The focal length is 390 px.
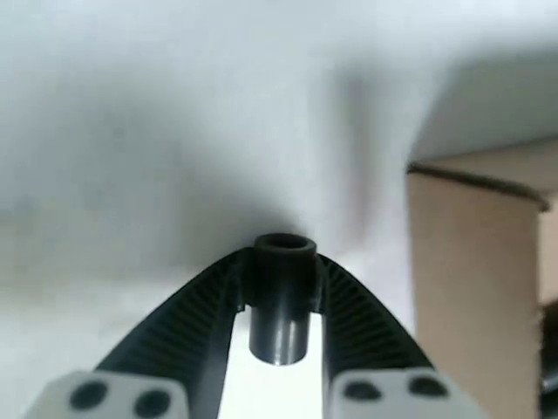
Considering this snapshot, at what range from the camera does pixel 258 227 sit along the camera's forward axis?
0.12 meters

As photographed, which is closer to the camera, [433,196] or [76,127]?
[76,127]

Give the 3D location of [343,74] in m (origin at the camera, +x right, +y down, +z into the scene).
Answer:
(0.017, -0.040, 0.117)

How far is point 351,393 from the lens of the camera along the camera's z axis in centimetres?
7.6

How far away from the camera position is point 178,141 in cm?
11.1

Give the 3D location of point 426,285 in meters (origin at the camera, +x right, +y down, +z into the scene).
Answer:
(0.049, 0.027, 0.140)

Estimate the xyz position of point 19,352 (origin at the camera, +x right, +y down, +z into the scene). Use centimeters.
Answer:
(-8.0, 4.3, 11.7)

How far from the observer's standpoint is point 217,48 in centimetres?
10.7

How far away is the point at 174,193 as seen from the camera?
11.5 cm

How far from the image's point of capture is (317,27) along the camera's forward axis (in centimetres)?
11.2

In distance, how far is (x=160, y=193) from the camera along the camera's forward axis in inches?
4.49

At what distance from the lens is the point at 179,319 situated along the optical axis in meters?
0.10

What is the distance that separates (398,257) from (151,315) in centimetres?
8.6

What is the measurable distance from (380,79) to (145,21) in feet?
0.22

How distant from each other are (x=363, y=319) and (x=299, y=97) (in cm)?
6.5

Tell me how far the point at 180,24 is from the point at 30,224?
68 millimetres

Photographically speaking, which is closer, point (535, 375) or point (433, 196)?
point (535, 375)

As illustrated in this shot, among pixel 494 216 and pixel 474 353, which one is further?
pixel 474 353

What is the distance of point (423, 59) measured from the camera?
12.2 centimetres

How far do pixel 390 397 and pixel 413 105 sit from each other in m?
0.09

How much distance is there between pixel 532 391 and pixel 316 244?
0.234 feet
